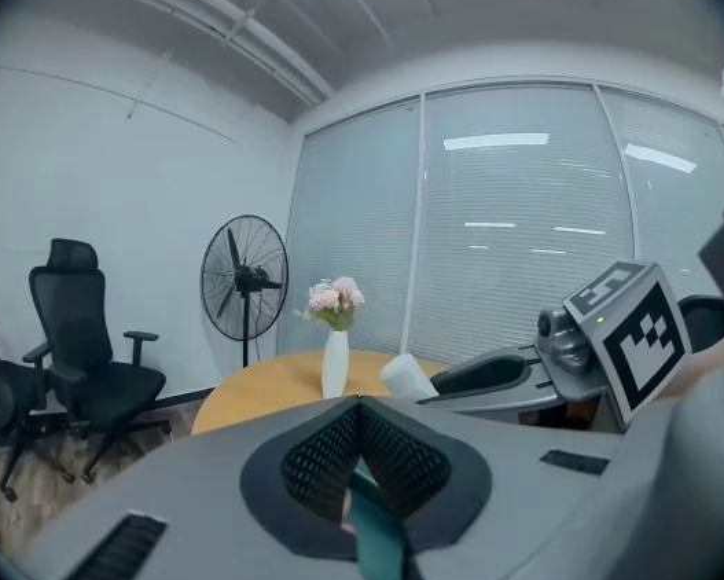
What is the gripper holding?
a flat teal object
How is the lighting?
The room is evenly lit with a cool, slightly dim look.
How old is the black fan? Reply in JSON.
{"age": null, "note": "can't tell from the photo"}
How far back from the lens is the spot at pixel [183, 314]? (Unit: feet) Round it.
4 feet
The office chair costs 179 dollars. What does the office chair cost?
179 dollars
